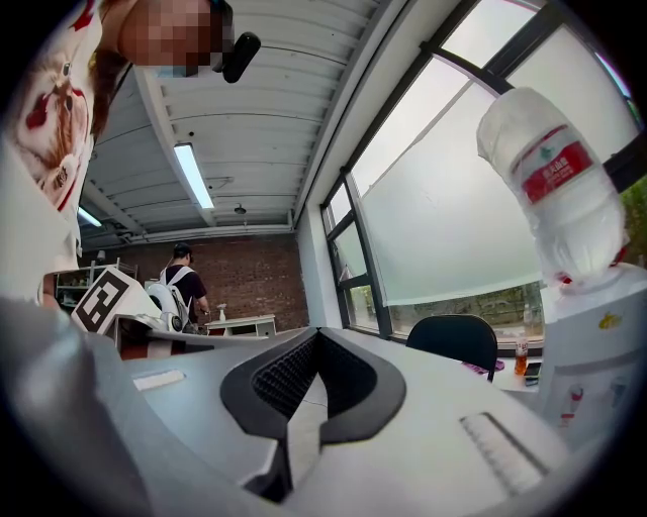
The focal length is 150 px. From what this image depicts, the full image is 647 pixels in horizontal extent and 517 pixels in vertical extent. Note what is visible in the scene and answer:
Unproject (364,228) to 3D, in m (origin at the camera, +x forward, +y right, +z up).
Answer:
(1.644, 0.471, 0.278)

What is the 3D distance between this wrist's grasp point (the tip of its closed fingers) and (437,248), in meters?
1.174

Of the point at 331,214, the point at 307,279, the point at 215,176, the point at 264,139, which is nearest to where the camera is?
the point at 264,139

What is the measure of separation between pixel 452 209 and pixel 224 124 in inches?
87.28

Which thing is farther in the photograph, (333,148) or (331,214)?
(331,214)

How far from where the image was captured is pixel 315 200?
8.243 feet

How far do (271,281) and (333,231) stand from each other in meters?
1.649

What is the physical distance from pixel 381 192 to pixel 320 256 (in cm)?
134.2

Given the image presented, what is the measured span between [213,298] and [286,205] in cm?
231.4

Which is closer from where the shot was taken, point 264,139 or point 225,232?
point 264,139

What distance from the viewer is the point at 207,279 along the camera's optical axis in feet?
8.470

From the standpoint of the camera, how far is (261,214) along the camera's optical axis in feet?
10.003

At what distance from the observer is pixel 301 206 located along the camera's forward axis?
9.075ft

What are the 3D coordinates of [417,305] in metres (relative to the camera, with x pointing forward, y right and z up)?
(1.159, 0.819, -0.445)

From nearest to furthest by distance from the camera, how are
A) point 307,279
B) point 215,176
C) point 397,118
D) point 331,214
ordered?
point 397,118 → point 215,176 → point 331,214 → point 307,279

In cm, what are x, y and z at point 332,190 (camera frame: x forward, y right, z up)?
(228.9, 16.2, 99.4)

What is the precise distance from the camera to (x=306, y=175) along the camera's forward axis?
2108 mm

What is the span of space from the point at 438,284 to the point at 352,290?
136.5cm

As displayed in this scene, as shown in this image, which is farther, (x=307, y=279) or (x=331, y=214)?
(x=307, y=279)

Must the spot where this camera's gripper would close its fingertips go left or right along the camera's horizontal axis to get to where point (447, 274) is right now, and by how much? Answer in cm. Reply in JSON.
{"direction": "right", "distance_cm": 86.6}

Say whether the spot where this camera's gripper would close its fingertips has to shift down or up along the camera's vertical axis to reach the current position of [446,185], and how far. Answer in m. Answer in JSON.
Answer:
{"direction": "up", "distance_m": 0.510}

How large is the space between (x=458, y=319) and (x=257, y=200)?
299.5cm

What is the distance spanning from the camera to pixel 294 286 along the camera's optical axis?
316.0 centimetres

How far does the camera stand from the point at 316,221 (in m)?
2.554

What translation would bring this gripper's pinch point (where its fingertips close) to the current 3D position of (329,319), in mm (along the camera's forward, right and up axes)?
(2051, 115, -920)

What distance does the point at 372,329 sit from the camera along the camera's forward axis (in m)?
1.692

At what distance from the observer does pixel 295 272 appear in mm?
3248
